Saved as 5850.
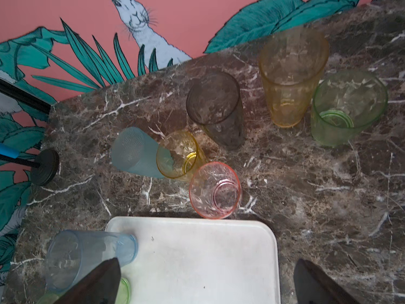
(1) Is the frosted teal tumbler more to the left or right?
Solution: Left.
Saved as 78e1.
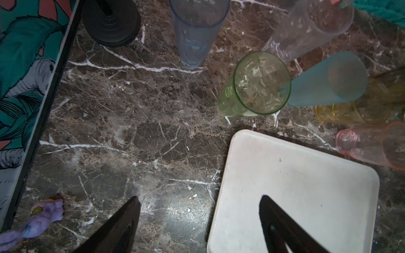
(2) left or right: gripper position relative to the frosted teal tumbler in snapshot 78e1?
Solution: Left.
